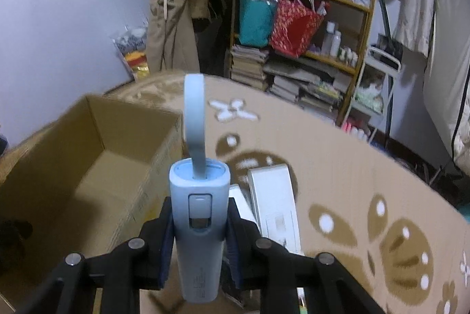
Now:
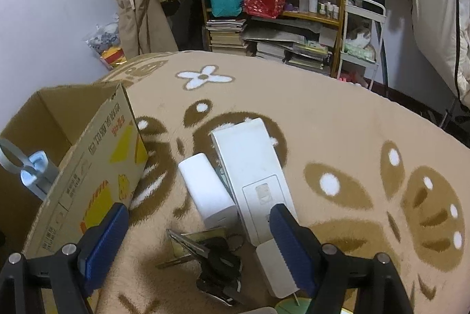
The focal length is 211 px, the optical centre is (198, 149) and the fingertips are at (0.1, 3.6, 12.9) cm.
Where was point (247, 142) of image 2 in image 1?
[275, 183]
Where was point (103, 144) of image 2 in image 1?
[164, 165]
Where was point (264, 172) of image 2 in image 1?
[282, 207]
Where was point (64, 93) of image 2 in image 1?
[113, 106]
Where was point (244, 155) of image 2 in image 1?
[271, 193]
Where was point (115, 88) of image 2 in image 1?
[175, 117]
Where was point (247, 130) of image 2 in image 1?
[275, 174]
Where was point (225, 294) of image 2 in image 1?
[240, 297]
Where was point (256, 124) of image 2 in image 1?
[283, 170]
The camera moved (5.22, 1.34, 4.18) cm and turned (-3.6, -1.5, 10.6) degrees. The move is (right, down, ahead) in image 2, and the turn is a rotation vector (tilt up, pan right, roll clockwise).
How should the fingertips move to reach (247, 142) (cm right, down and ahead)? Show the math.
Same point in image 1: (275, 183)
Lens distortion: too large to triangulate
Estimated depth ≈ 17.8 cm
Right of the camera ≈ 4.3 cm
Down from the camera ≈ -0.6 cm
Offset = (right, down, depth) − fingertips = (4.3, -0.6, 17.8) − (0.1, 3.6, 12.9) = (4.2, -4.2, 4.9) cm
Between the fingers? no
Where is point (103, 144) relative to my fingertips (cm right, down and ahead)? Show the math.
Same point in image 1: (164, 165)
Lens distortion: too large to triangulate
Estimated depth ≈ 16.1 cm
Right of the camera ≈ -7.7 cm
Down from the camera ≈ -0.4 cm
Offset = (right, down, depth) − fingertips = (-7.7, -0.4, 16.1) − (0.1, 3.6, 12.9) = (-7.8, -4.0, 3.2) cm
Between the fingers? no
